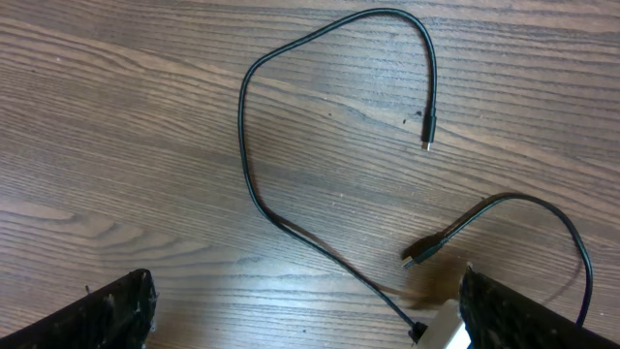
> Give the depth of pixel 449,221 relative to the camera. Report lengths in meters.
0.294
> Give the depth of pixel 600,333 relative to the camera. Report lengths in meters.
0.316
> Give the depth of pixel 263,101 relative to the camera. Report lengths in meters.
0.274
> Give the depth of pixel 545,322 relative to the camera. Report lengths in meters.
0.063
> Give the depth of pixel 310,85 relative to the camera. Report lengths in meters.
0.270
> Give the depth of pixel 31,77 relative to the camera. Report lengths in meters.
0.275
